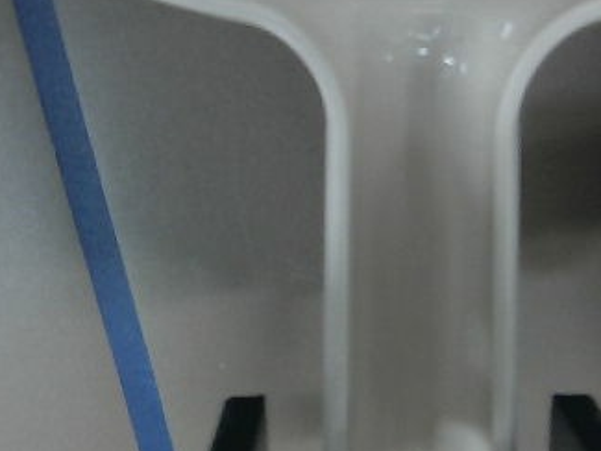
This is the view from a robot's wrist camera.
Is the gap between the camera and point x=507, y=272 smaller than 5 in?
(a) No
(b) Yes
(a)
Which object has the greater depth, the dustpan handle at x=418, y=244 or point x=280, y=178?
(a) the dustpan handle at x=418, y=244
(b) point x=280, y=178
(b)
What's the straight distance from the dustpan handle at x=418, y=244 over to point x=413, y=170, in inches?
0.6 in.
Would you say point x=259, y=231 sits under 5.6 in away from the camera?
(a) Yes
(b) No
(b)
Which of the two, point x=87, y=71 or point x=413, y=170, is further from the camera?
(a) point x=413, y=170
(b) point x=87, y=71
(b)
